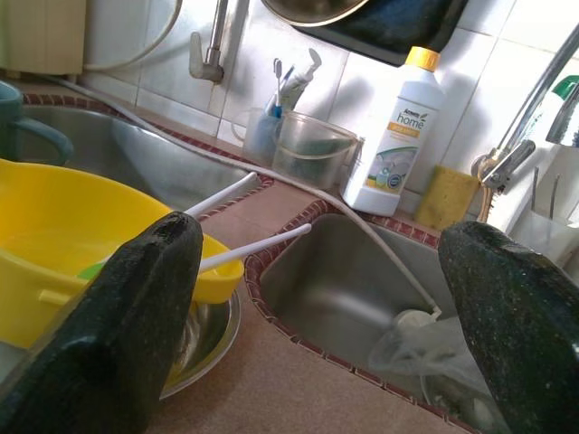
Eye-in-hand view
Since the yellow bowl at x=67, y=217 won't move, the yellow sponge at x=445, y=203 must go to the left in the image to meet it.
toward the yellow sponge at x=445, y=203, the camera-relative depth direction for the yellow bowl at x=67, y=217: farther
